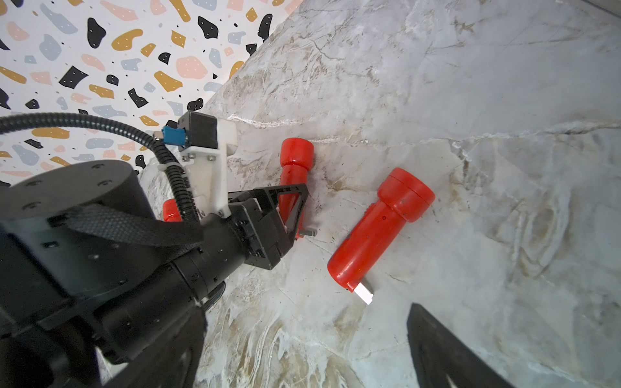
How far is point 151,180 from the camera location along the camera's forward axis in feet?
1.890

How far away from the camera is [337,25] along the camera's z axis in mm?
361

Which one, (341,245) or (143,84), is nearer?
(341,245)

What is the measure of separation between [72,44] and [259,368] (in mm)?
612

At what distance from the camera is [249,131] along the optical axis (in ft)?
1.346

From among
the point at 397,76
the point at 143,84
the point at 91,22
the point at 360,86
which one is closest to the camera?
the point at 397,76

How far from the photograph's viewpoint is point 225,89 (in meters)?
0.501

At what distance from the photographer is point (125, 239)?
113mm

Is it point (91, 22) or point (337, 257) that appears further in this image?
point (91, 22)

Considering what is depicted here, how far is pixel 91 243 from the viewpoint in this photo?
109 millimetres

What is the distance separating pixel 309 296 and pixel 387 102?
244 millimetres

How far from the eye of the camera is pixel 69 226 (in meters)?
0.100

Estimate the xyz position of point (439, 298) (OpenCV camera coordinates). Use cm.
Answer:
(12.0, 8.9, 19.5)

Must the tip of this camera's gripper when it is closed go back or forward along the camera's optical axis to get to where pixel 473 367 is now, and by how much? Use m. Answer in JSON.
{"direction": "back", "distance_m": 0.033}

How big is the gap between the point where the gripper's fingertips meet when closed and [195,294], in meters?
0.114

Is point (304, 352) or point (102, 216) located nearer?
point (102, 216)

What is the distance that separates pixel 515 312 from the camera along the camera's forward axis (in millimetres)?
168

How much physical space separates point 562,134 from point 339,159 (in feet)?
0.660

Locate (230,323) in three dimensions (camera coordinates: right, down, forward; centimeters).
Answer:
(-10.8, 17.4, 31.0)

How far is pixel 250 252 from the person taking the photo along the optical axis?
0.206 meters

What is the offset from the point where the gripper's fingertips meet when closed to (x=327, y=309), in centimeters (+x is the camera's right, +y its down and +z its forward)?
(2.4, 7.1, 14.9)

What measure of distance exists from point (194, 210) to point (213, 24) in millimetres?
449

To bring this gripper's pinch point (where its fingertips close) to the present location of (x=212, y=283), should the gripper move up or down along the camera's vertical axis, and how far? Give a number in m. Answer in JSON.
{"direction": "down", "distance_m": 0.019}

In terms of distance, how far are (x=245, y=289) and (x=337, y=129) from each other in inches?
9.82

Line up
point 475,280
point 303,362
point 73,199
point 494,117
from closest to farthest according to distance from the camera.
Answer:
point 73,199, point 475,280, point 494,117, point 303,362

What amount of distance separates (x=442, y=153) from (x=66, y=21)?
2.074 feet

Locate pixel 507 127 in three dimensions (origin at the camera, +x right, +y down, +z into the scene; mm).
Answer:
(188, -57, 202)
